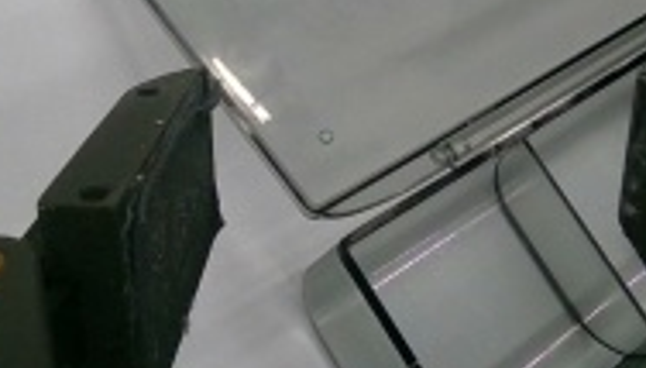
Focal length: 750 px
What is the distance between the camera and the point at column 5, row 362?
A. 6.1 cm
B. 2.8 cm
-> A.
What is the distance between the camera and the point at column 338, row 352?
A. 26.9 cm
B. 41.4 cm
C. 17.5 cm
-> C.
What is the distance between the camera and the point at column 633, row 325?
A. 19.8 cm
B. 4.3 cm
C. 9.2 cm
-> A.
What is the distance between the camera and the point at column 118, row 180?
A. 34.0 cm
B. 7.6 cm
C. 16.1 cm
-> B.
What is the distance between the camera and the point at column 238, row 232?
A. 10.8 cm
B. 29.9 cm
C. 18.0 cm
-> C.
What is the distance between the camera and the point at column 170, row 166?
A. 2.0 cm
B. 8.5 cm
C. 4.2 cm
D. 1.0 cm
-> B.
